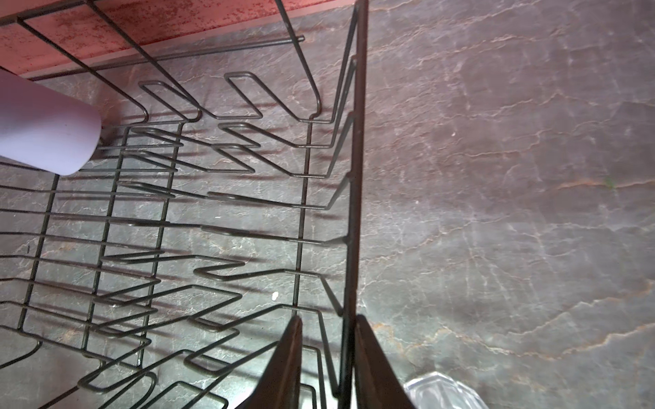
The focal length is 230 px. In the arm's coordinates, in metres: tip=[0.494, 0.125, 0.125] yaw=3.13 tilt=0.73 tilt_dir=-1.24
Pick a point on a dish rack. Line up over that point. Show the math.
Dish rack: at (103, 307)
Where the gripper would land: (358, 289)
Error right in the picture ≈ -0.291 m
Error up in the picture ≈ -0.026 m
Picture right, in the arm's axes = (cos(yaw), sin(yaw)) = (cos(3.13), sin(3.13)) = (-1.000, 0.012)
Picture up, in the arm's axes = (-sin(yaw), cos(yaw)) = (-0.012, -1.000)
Move = error right * picture right + error up * picture up = -0.291 * (-1.000, 0.012) + (-0.026) * (-0.012, -1.000) = (0.291, 0.023) m
Target = tip + move = (0.494, 0.125) + (0.291, 0.023) = (0.785, 0.148) m
Distance to move = sqrt(0.291^2 + 0.023^2) = 0.292 m
Already lined up (within 0.02 m)? 0.292 >= 0.02, so no
